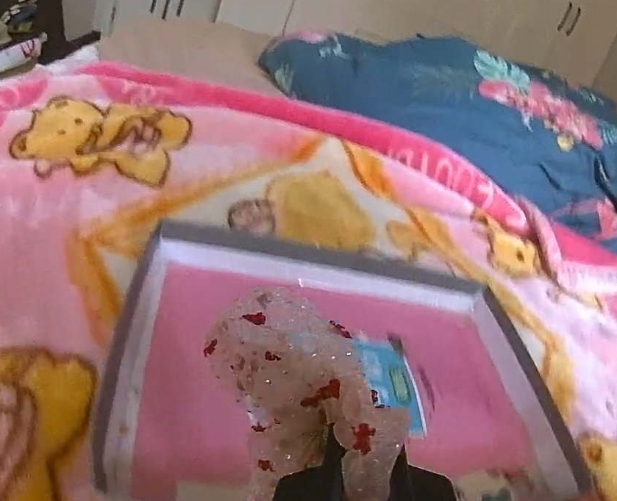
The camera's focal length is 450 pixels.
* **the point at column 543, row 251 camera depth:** 0.562 m
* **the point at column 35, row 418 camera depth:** 0.215 m
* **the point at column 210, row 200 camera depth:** 0.454 m
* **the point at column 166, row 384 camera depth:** 0.264 m
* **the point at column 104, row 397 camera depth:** 0.206 m
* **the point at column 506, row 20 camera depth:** 2.344 m
